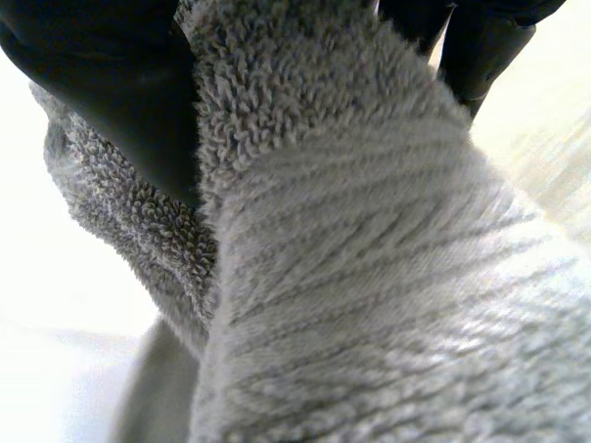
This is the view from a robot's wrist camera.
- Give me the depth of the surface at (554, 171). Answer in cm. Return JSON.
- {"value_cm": 56.7}
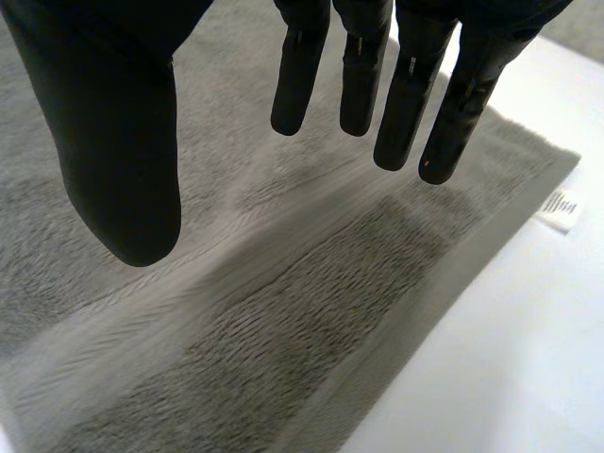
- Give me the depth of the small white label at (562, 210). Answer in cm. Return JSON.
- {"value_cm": 26.8}
